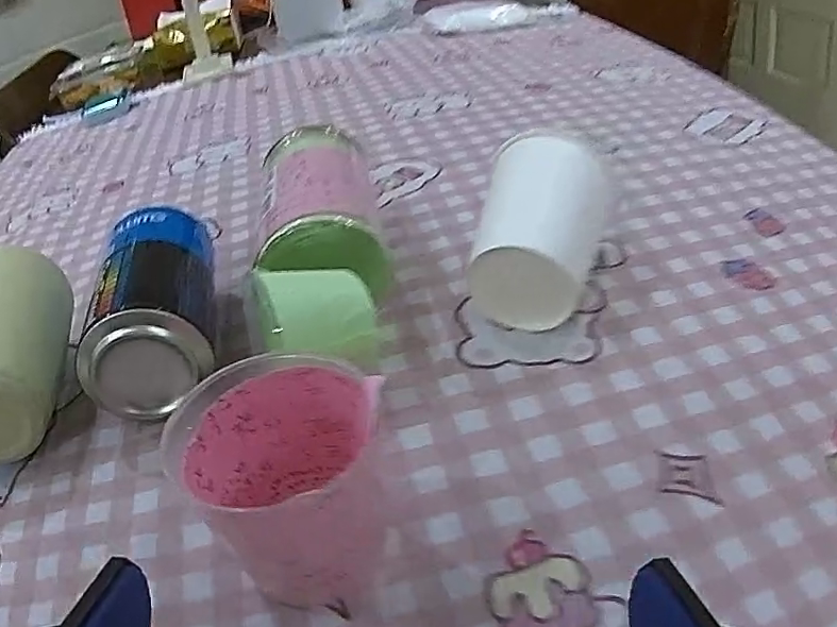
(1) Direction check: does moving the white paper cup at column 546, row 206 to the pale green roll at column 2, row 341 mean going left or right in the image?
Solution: Left.
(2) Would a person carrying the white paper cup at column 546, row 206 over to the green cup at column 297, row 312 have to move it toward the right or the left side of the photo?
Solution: Left.
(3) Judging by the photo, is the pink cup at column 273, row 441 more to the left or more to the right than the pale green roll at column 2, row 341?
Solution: Right.
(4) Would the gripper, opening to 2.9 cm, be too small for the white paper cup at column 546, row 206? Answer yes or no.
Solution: Yes.
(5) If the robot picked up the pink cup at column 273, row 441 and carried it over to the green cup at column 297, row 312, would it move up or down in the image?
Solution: Up.
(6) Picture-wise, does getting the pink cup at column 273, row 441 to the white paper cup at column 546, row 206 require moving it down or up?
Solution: Up.
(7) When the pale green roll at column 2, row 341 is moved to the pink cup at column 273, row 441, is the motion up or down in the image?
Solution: Down.
